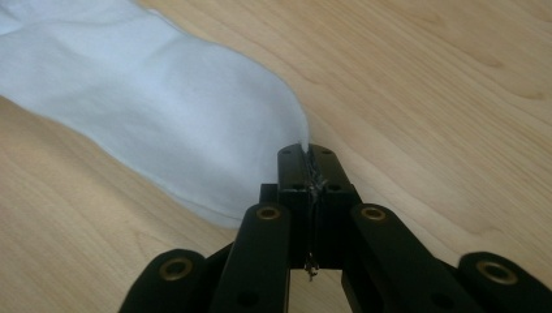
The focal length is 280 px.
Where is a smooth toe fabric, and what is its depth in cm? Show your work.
Pixel: (162, 111)
Edge pixels: (107, 151), (180, 31)
Size in the image = √((180 - 107)² + (151 - 31)²) = 140 px
True size ≈ 8.1 cm
Distance from the camera = focal length · true size / size in the image = 280 · 8.1 / 140 = 16.2 cm
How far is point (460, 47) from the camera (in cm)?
18.9
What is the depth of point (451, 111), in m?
0.178
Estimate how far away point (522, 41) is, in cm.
19.6
